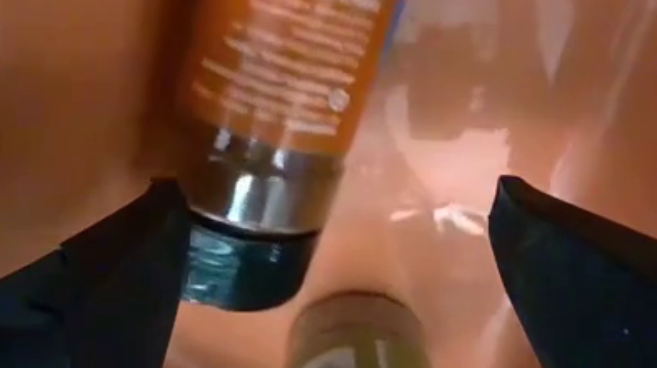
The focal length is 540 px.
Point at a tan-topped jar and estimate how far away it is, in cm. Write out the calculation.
Position in the image: (354, 350)
Edges: (287, 348), (426, 348)
Span in the image = 426 - 287 = 139 px
Physical span ≈ 4.0 cm
Depth = focal length · physical span / span in the image = 540 · 4.0 / 139 = 15.5 cm
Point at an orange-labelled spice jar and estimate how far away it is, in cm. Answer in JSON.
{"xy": [292, 59], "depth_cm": 10.9}
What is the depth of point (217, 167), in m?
0.112
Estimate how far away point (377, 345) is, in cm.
14.8
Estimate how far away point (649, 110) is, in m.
0.137
